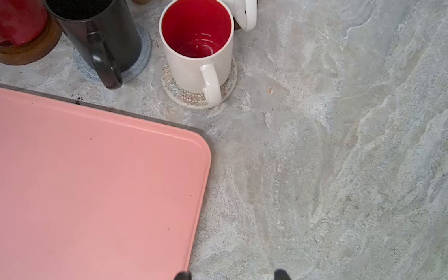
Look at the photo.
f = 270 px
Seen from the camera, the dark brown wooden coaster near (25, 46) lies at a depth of 0.37 m.
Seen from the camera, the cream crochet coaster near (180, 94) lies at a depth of 0.36 m.
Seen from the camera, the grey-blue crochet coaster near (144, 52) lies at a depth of 0.38 m.
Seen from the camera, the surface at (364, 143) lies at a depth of 0.35 m.
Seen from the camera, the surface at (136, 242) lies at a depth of 0.31 m.
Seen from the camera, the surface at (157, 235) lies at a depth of 0.31 m.
